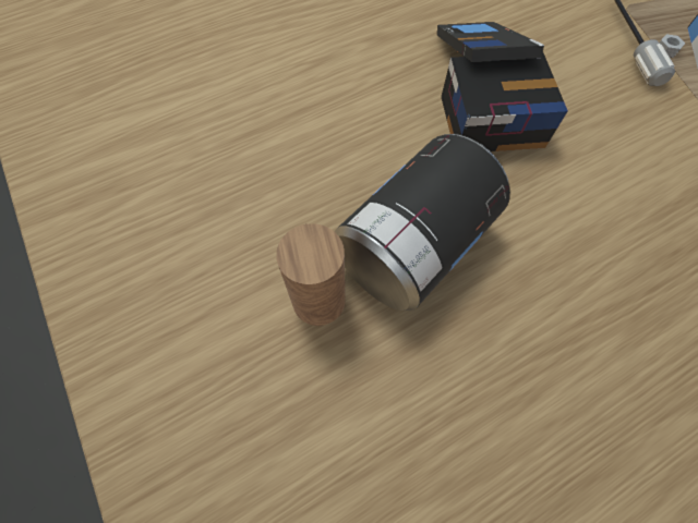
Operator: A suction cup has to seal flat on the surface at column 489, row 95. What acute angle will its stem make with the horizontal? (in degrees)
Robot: 90
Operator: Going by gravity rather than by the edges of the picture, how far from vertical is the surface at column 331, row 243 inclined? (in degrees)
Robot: 90
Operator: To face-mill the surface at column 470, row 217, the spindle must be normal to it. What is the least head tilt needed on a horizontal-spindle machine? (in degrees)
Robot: 42
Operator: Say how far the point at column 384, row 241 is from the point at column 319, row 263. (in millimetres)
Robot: 41
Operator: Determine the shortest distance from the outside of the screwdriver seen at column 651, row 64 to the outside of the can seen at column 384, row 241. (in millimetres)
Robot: 226
